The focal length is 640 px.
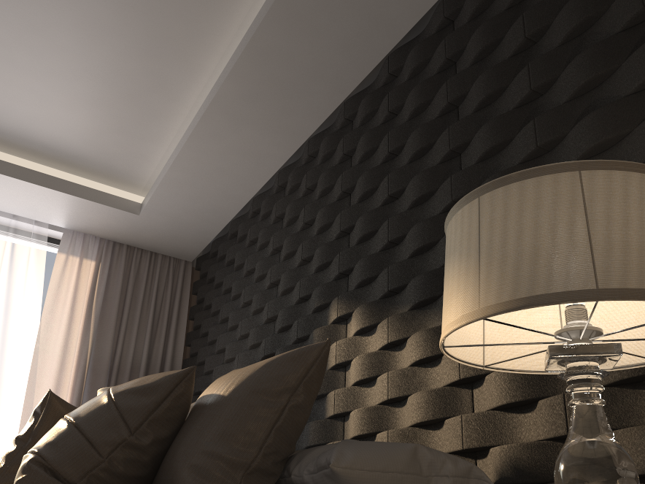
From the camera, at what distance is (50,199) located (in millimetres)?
4305

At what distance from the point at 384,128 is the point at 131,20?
4.13 feet

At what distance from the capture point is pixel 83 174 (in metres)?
4.36

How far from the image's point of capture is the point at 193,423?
71.3 inches

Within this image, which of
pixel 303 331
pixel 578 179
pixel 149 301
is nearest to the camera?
pixel 578 179

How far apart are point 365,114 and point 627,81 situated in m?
1.46

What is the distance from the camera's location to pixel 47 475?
173 centimetres

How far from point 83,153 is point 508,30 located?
2.91 meters

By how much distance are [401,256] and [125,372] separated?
9.52 feet

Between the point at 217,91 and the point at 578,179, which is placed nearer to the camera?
the point at 578,179

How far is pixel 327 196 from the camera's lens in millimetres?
3170

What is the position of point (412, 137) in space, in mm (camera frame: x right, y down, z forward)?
(348, -402, 2451)

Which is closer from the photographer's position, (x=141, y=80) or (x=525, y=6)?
(x=525, y=6)

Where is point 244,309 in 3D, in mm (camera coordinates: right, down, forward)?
(-465, 402, 3909)

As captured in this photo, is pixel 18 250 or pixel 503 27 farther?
pixel 18 250

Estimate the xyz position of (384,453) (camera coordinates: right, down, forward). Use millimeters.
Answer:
(156, 530, 1600)

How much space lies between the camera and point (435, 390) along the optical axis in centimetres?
199

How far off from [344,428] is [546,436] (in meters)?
1.12

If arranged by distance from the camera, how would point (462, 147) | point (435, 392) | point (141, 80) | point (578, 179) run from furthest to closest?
1. point (141, 80)
2. point (462, 147)
3. point (435, 392)
4. point (578, 179)

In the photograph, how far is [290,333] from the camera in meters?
3.19

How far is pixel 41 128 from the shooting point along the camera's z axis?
3.87 meters

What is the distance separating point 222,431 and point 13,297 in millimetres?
3170

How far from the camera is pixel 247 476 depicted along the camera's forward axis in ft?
5.58
